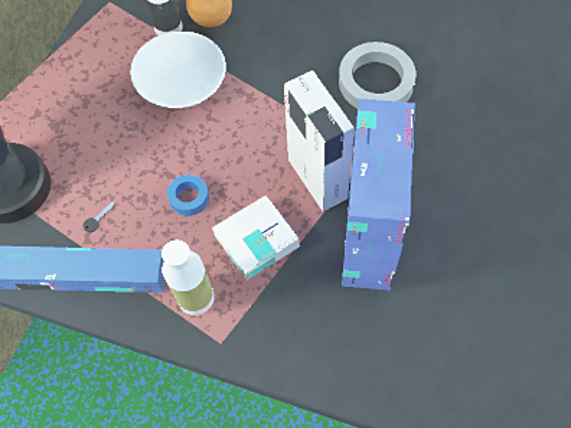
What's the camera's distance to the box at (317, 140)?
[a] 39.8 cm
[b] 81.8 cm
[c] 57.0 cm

b

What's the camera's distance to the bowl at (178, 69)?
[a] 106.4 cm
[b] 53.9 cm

a

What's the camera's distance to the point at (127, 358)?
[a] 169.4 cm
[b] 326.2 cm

a

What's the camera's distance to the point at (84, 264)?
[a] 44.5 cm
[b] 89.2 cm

b

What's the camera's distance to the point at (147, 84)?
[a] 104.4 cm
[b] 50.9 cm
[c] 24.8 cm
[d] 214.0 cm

a

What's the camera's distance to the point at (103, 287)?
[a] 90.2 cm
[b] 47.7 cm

a

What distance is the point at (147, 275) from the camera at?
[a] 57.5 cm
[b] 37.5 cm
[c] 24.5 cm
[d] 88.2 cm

d

